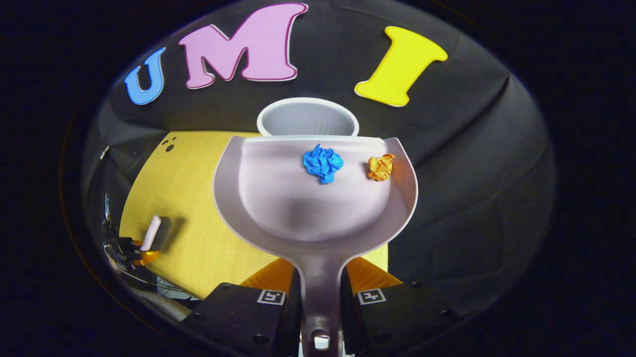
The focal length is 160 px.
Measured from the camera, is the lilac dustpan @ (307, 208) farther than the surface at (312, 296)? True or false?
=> true
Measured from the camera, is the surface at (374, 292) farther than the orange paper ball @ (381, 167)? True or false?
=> false
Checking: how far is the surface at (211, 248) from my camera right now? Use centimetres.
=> The surface at (211, 248) sits about 30.9 cm away.
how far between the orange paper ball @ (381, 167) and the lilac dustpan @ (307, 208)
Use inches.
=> It comes to 3.8 in.
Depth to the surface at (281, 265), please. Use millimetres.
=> It's about 105 mm away.
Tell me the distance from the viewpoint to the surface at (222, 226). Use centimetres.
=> Its depth is about 34.9 cm.
